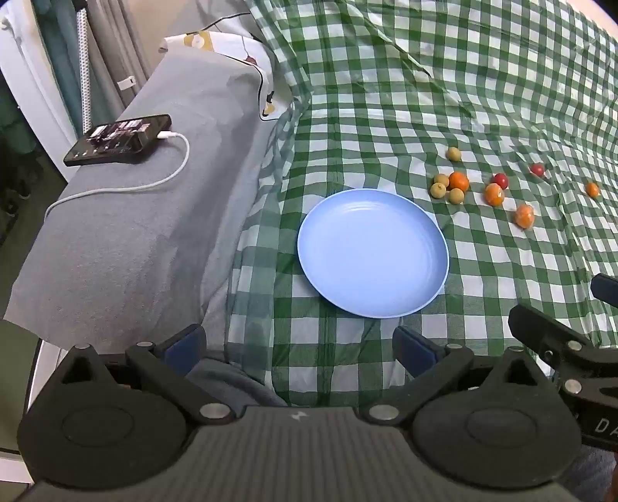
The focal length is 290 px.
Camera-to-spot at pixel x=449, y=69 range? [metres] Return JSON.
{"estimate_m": 0.502}

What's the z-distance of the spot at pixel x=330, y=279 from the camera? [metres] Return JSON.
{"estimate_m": 0.347}

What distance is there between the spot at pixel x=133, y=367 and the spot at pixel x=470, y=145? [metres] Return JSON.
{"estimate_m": 0.637}

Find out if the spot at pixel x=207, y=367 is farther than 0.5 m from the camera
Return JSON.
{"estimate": false}

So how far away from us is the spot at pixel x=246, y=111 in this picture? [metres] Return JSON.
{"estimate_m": 0.442}

